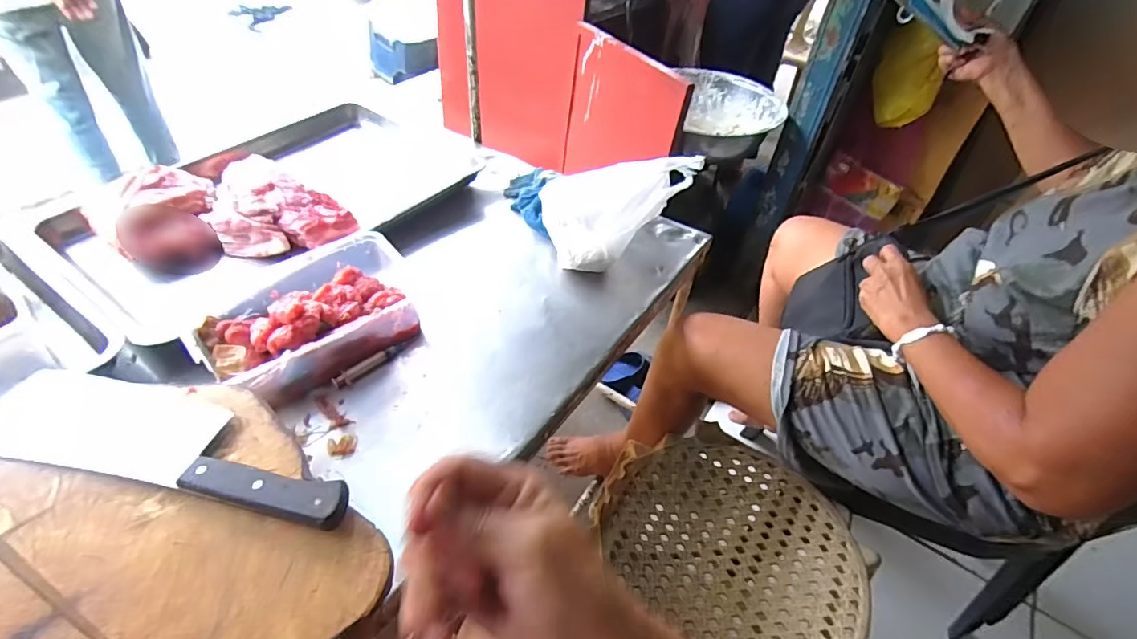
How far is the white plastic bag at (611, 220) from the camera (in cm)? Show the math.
Edge pixels: (539, 198), (704, 163)
True size ≈ 25.2 cm
Apparent size = sqrt((704 - 539)^2 + (198 - 163)^2) = 169 px
Focal length ≈ 520 px
Depth = focal length * true size / apparent size = 520 * 25.2 / 169 = 77.5 cm
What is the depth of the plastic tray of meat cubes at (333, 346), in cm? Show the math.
Edge pixels: (222, 382), (408, 281)
True size ≈ 26.6 cm
Apparent size = sqrt((408 - 222)^2 + (382 - 281)^2) = 212 px
Depth = focal length * true size / apparent size = 520 * 26.6 / 212 = 65.2 cm
